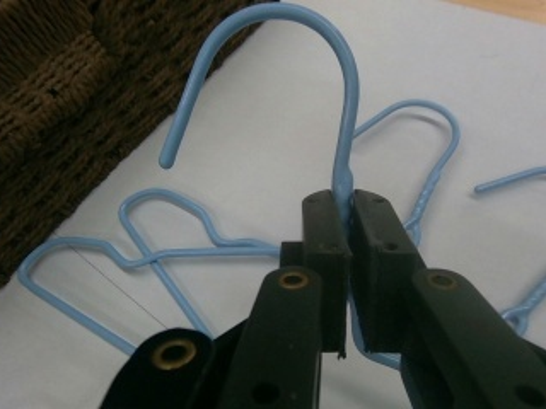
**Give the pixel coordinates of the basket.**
(23,94)

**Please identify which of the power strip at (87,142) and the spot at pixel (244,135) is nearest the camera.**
I don't see any power strip in this image.

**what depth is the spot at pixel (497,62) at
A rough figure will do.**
23 centimetres

